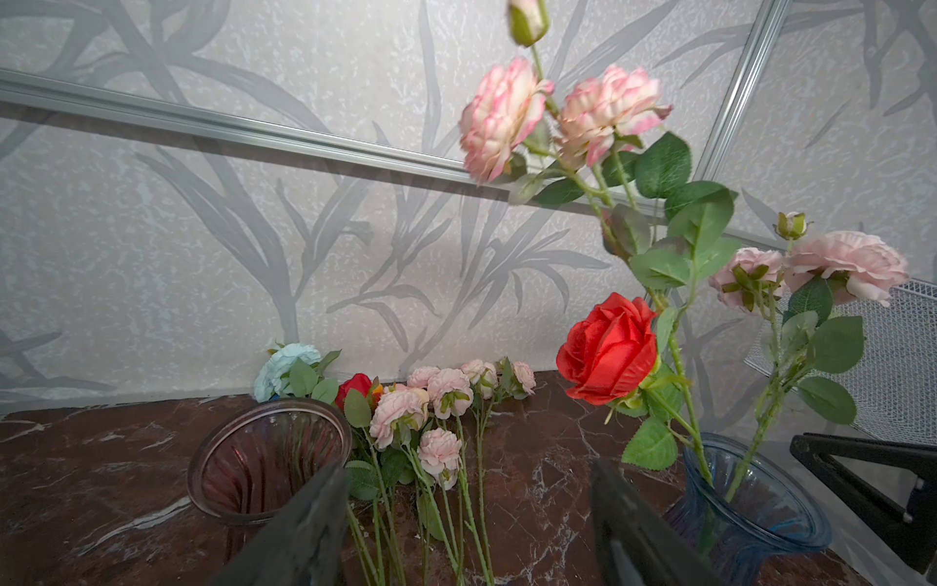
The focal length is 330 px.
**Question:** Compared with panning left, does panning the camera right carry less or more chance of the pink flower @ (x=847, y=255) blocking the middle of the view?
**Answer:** more

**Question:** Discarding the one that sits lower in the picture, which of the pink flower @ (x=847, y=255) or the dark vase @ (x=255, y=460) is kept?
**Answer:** the pink flower

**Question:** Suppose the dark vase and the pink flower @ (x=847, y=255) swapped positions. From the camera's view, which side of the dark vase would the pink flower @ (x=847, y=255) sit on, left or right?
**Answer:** left

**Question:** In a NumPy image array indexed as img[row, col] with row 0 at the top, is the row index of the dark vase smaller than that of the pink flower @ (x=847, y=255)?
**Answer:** no

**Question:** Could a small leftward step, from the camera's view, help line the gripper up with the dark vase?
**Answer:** yes

